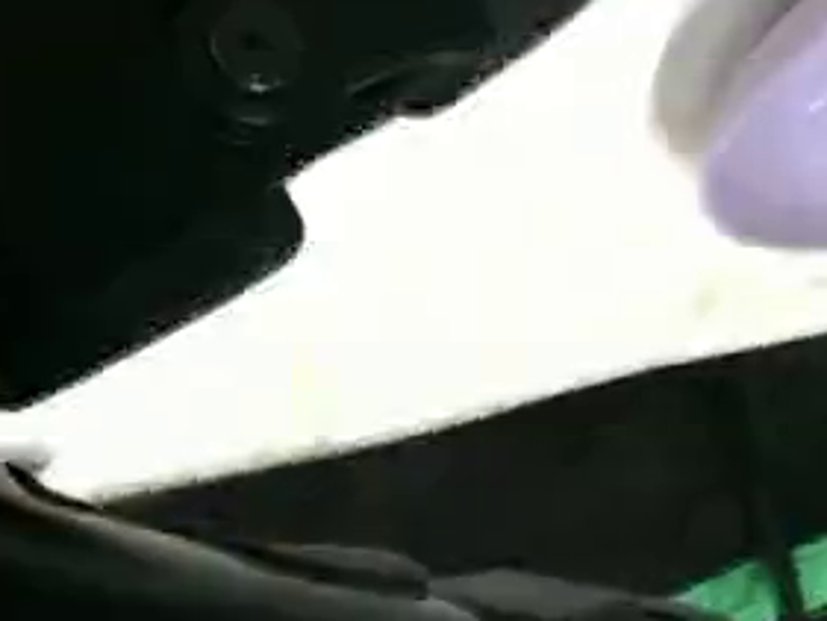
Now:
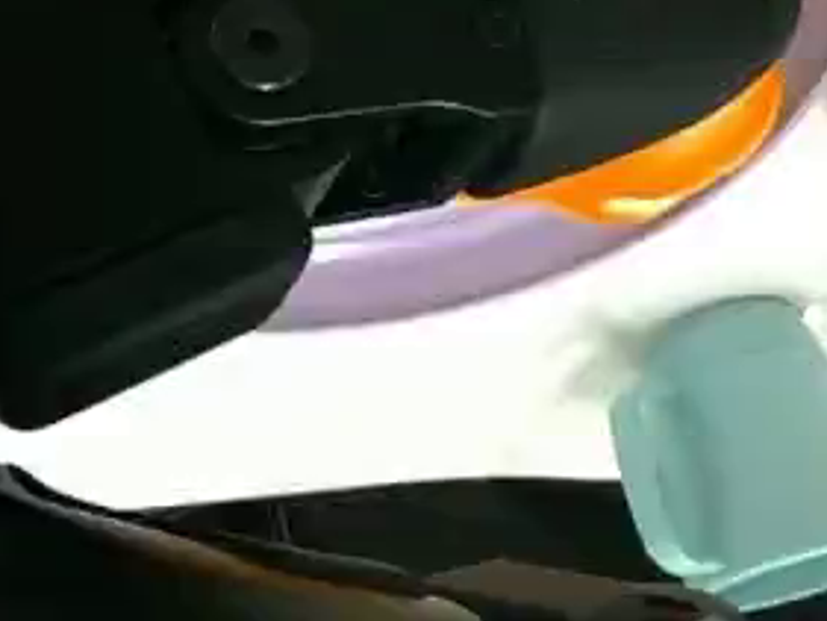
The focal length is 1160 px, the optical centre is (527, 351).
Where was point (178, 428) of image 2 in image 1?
[756, 297]
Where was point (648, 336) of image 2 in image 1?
out of view
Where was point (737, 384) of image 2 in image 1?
out of view
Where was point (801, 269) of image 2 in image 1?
out of view
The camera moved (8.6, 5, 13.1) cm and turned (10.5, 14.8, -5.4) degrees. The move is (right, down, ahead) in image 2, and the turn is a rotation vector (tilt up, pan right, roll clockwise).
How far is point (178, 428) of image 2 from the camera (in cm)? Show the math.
Match in image 1: (756, 297)
Lens distortion: small
Corrected for the turn = (756, 297) rotated by (-10.5, -14.8, 5.4) degrees = (448, 518)
Shift in x = 448 - 178 = 270 px
Pixels from centre = 448 - 527 = -79 px
Depth = (focal length · move right - pixels from centre · move ahead) / shift = (1160 · 8.6 - (-79) · 13.1) / 270 = (9976 - (-1034.9)) / 270 = 11010.9 / 270 = 40.8 cm
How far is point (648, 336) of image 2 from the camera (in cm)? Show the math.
Match in image 1: out of view, so can't triangulate
Estimated depth ≈ 42.4 cm
